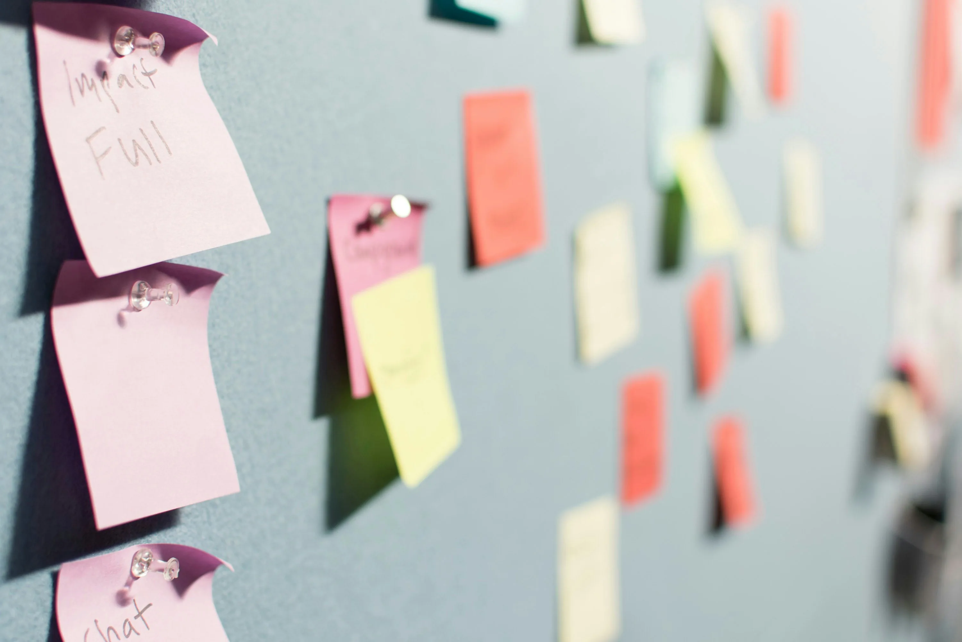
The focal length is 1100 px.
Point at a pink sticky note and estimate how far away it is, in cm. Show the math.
Position in the image: (142, 390)
Opposite edges: (117, 274), (167, 509)
Size in pixels = sqrt((167 - 117)**2 + (509 - 274)**2) = 240 px
Real size ~ 7.1 cm
Distance = focal length * real size / size in pixels = 1100 * 7.1 / 240 = 32.5 cm
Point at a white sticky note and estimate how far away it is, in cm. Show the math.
Position in the image: (605, 282)
Opposite edges: (601, 359), (607, 207)
Size in pixels = sqrt((607 - 601)**2 + (359 - 207)**2) = 152 px
Real size ~ 7.4 cm
Distance = focal length * real size / size in pixels = 1100 * 7.4 / 152 = 53.6 cm
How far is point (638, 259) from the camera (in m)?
0.56
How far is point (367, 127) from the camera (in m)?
0.39
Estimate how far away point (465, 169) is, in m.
0.43
